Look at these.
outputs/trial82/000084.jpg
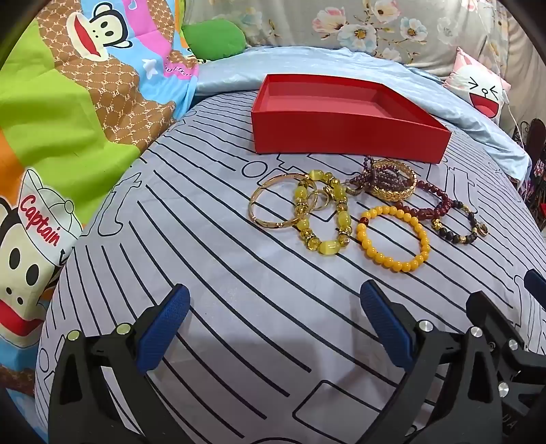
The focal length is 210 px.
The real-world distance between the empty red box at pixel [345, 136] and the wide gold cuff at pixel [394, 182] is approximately 7.0 cm.
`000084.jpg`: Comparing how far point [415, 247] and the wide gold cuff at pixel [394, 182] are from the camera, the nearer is point [415, 247].
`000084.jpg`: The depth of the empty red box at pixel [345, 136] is 19.6 cm.
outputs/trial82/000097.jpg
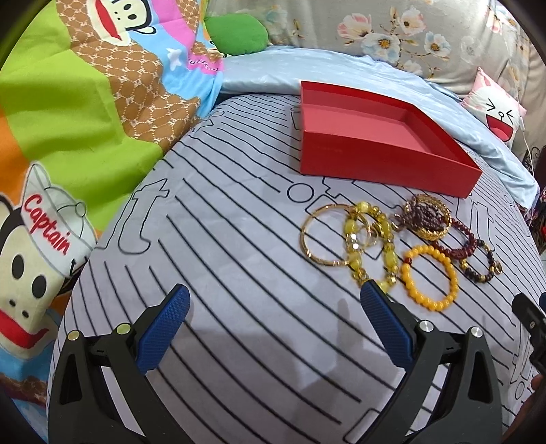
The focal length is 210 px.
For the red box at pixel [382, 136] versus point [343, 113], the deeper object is point [343, 113].
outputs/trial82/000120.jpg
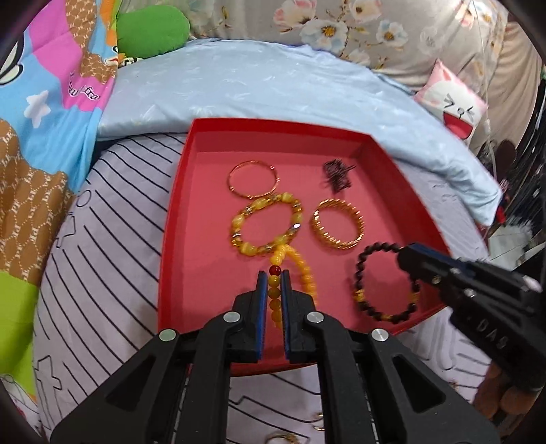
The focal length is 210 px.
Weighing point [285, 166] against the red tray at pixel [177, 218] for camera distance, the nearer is the red tray at pixel [177, 218].
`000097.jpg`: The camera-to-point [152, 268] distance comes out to 14.1 cm.
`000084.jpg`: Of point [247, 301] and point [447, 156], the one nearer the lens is point [247, 301].
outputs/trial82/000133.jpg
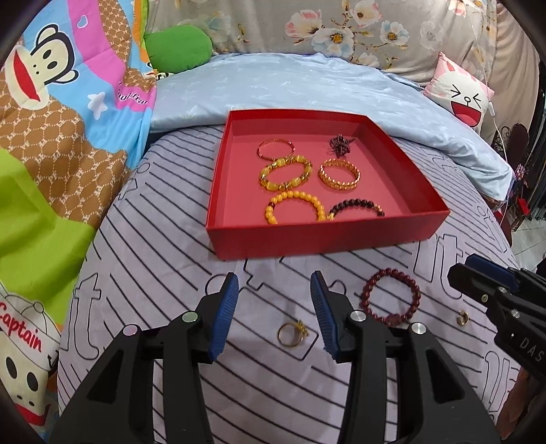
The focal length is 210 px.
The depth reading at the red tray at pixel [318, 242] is 17.4 cm.
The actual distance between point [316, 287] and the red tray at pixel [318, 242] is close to 6.8 cm.
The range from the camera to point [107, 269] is 16.8 cm.
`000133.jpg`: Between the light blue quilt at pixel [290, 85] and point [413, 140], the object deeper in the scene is the light blue quilt at pixel [290, 85].
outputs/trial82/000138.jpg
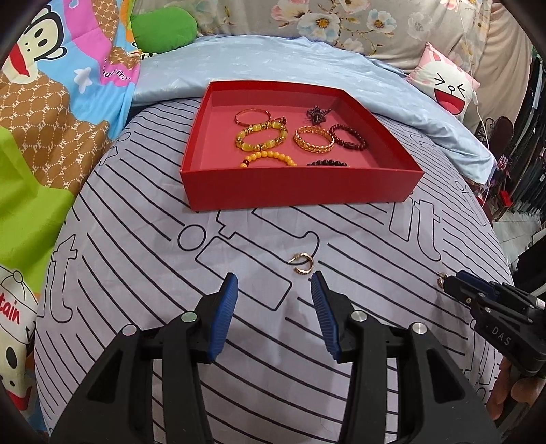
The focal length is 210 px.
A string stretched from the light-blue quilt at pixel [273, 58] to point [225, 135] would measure 42.0 cm.
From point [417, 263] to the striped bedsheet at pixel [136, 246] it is 27.0 cm.
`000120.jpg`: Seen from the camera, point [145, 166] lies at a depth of 21.7 cm.
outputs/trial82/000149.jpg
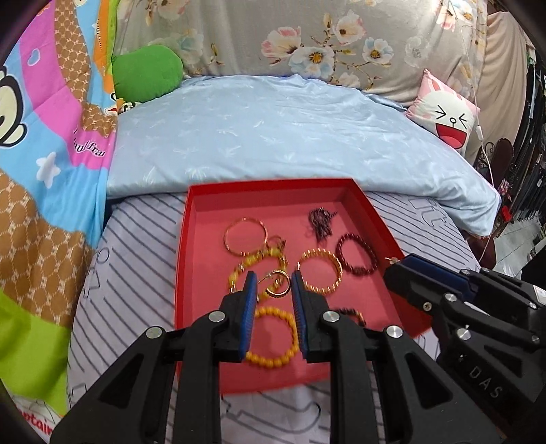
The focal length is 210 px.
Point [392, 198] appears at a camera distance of 35.6 cm.
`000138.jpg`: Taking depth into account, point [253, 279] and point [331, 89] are 34.5 cm apart.
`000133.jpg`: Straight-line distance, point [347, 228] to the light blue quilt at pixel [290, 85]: 44.7 cm.
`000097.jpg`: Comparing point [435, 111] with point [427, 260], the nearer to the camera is point [427, 260].
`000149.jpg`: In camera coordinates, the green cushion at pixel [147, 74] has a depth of 55.2 cm.
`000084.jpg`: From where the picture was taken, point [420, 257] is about 12.6 cm away.
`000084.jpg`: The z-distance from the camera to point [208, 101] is 37.2 cm.
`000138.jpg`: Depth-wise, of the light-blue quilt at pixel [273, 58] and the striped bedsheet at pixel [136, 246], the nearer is the striped bedsheet.
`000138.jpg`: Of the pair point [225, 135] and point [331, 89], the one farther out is point [331, 89].
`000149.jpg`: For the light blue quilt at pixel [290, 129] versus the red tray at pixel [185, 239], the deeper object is the light blue quilt.
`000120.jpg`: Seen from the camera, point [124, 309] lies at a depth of 12.5 cm.
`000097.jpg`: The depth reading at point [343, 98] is 33.6 cm.
